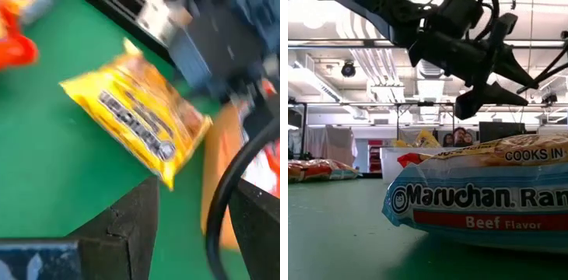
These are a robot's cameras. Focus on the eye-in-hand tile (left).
To center on the yellow packet at (x=145, y=121), the arm must translate left.
The approach-axis offset between the TCP and the yellow packet at (x=145, y=121) is 14 cm.
